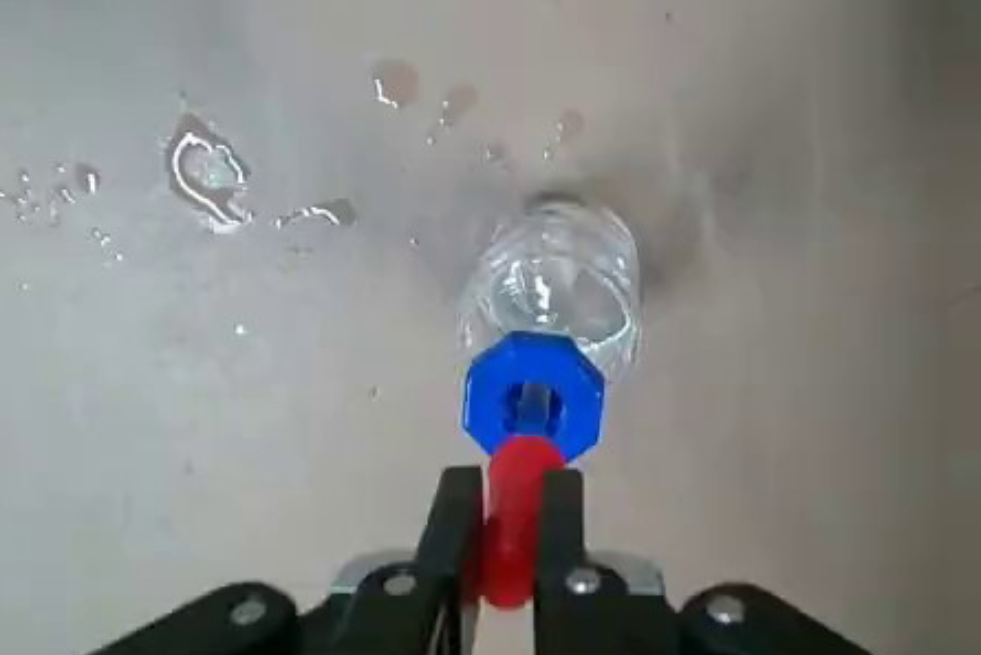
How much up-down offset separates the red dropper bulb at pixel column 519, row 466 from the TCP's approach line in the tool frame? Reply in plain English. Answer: Nudge it 0.3 inches up.
